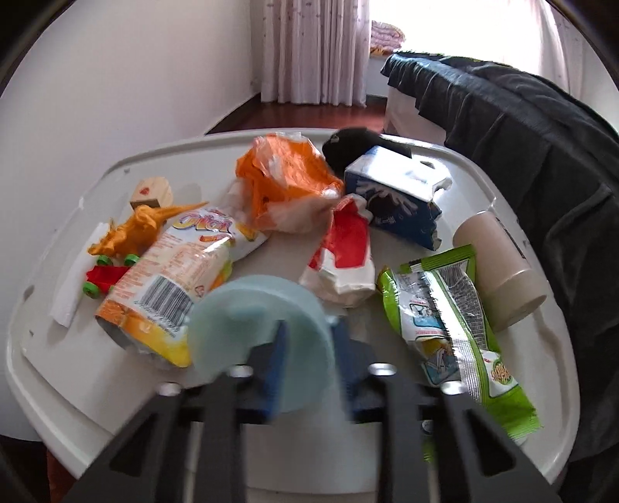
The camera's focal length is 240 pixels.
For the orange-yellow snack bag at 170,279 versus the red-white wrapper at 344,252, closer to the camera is the orange-yellow snack bag.
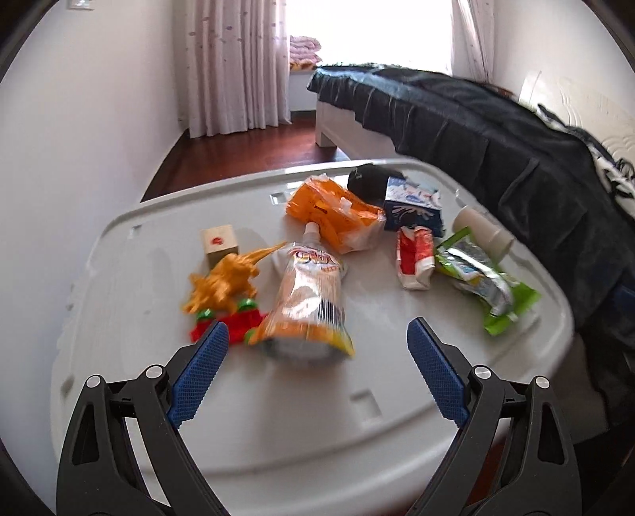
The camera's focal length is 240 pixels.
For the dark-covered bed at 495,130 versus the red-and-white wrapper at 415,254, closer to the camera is the red-and-white wrapper.
